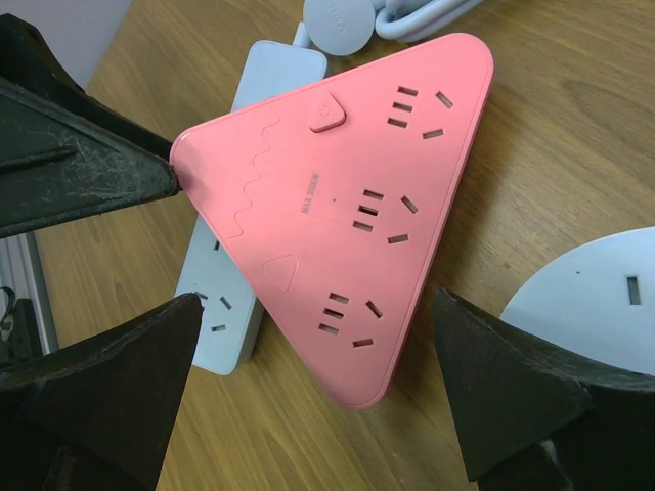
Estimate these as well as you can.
Q: How far are the tips of the gripper jaws from the pink triangular power strip (mm)? Reply in plain English.
A: It measures 38 mm.
